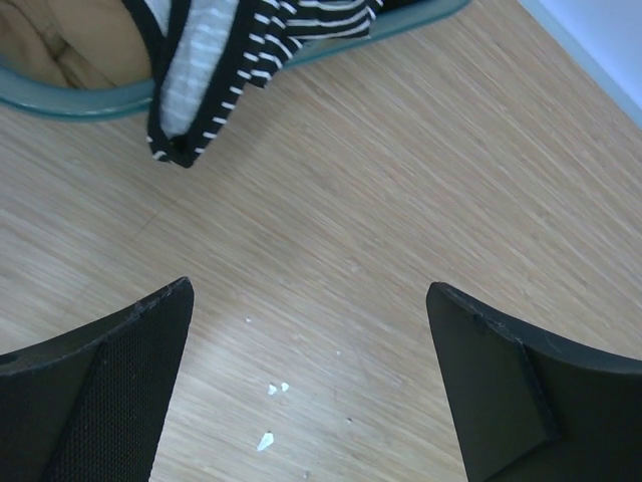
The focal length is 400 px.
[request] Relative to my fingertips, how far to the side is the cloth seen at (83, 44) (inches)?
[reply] 5.2 in left.
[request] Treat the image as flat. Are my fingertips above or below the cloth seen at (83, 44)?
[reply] In the image, the fingertips are below the cloth seen at (83, 44).
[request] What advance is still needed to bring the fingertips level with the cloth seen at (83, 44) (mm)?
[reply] Estimated 151 mm.
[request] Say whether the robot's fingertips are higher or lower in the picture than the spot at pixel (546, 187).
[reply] The robot's fingertips are lower in the picture.
